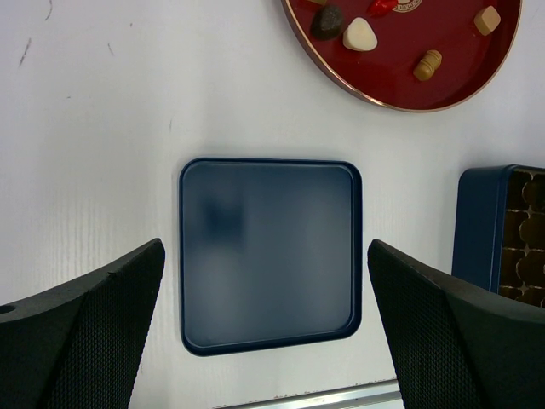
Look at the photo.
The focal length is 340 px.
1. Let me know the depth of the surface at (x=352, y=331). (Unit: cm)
35.9 centimeters
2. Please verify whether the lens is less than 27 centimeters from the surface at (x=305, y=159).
No
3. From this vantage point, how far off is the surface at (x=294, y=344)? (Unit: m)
0.342 meters
